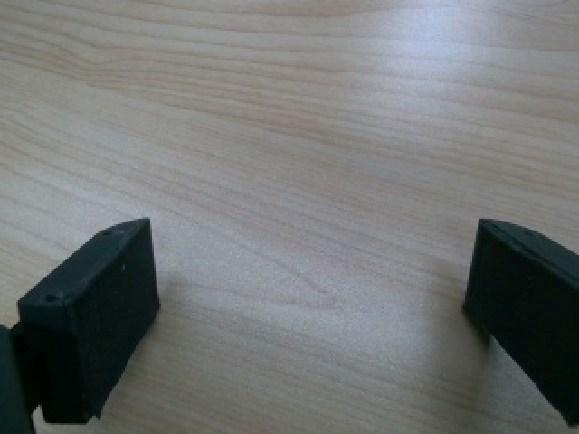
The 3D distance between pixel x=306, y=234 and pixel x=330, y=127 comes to 4 cm.
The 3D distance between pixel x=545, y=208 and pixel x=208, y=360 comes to 10 cm.
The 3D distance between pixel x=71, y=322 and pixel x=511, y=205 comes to 12 cm.
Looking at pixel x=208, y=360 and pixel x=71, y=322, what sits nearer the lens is pixel x=71, y=322.
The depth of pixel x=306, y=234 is 11 cm.
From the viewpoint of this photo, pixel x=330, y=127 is 13 cm away.
